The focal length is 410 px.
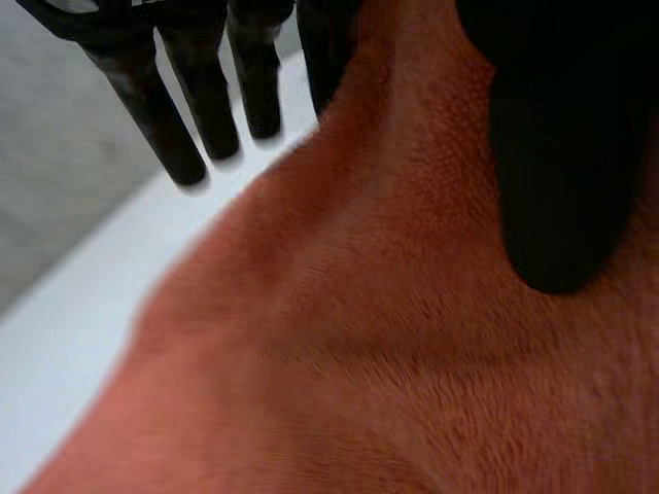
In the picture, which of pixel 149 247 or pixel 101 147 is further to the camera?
pixel 101 147

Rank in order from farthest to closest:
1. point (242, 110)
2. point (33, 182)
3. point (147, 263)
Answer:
point (242, 110), point (33, 182), point (147, 263)

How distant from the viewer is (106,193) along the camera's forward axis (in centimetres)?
58.1

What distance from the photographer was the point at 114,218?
575 millimetres

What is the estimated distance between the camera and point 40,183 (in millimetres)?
517

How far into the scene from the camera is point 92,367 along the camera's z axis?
311 millimetres

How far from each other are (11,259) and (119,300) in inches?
9.22

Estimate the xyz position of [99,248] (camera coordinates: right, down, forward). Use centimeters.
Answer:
(-29.4, -0.2, 51.1)

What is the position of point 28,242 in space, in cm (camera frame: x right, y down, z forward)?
(-38.3, -1.0, 50.8)

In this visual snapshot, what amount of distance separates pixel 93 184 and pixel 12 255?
136 mm

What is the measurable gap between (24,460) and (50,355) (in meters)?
0.11

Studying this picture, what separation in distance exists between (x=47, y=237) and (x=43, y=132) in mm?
136

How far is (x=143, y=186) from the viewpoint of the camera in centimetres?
62.3

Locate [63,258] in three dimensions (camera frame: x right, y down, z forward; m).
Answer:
(-0.360, 0.011, 0.540)

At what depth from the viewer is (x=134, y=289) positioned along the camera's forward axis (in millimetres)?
375

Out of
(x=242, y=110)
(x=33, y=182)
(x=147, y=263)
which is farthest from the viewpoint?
(x=242, y=110)

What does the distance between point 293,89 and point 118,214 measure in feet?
1.04

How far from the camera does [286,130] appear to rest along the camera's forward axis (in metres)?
0.49

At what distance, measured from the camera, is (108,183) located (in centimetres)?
58.3

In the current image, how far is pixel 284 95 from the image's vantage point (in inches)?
24.27

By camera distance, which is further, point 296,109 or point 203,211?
point 296,109

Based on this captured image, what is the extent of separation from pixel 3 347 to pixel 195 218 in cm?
24.3

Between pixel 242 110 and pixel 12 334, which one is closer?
pixel 12 334
